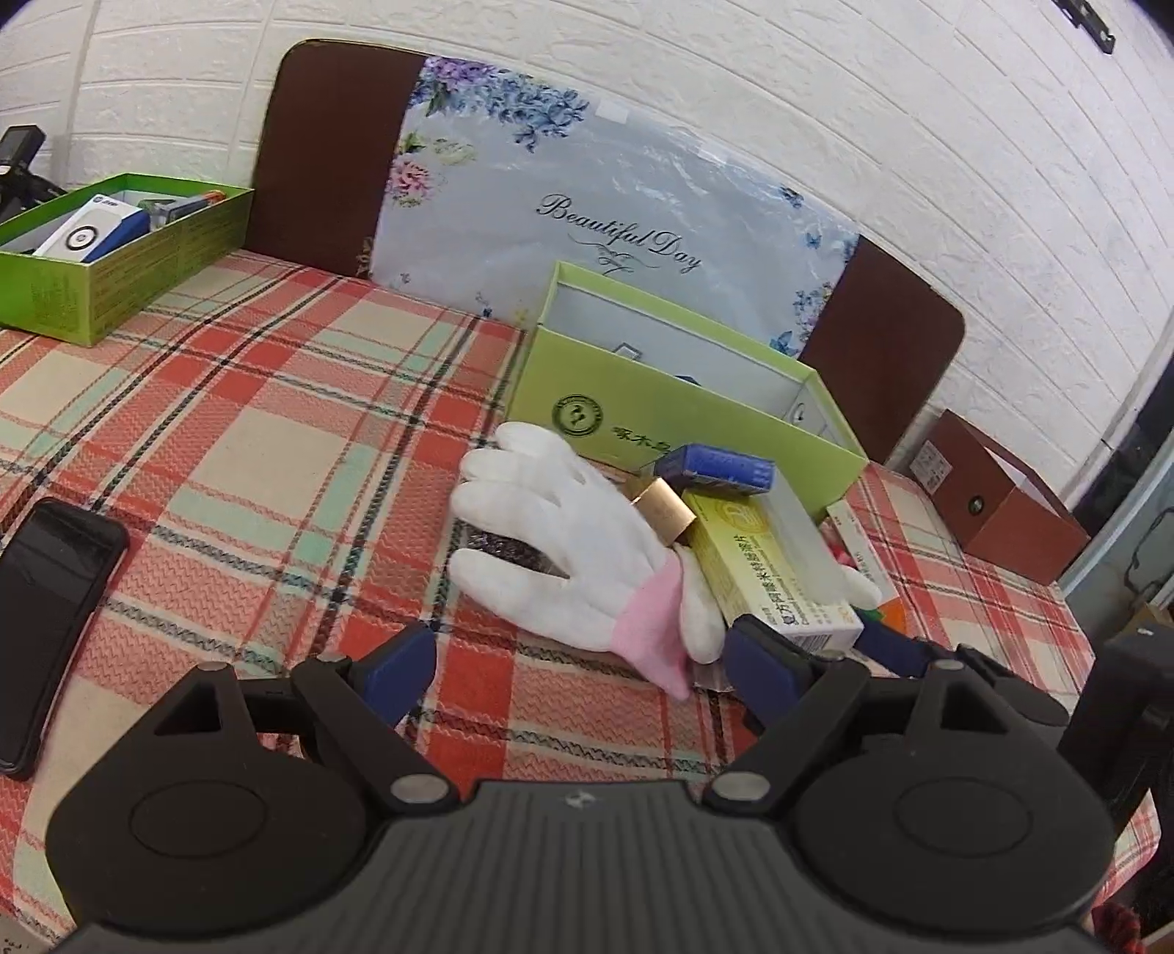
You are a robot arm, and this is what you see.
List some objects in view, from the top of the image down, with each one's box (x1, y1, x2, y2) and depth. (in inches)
floral plastic sheet: [372, 57, 858, 355], 18.0 in
large green box: [507, 262, 867, 516], 14.2 in
small brown box: [910, 411, 1089, 585], 20.0 in
white glove: [448, 422, 725, 699], 9.8 in
small blue box: [652, 443, 775, 495], 11.7 in
small brown box: [624, 476, 696, 547], 11.2 in
yellow medicine box: [683, 489, 863, 652], 10.2 in

